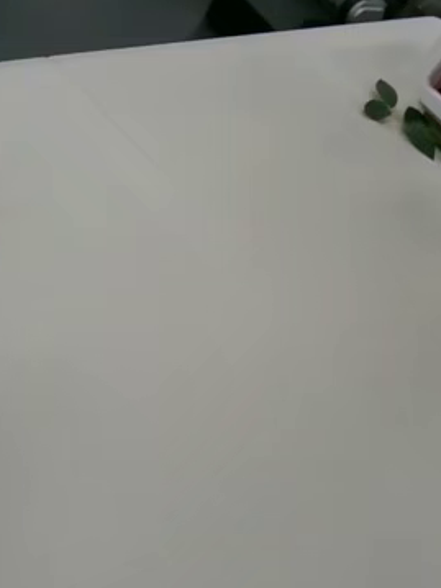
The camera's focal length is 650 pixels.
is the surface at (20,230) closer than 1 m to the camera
yes

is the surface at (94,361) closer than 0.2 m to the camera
no

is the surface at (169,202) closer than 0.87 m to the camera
yes

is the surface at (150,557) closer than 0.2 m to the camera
no

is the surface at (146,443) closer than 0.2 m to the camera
no

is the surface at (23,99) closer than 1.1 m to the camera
yes

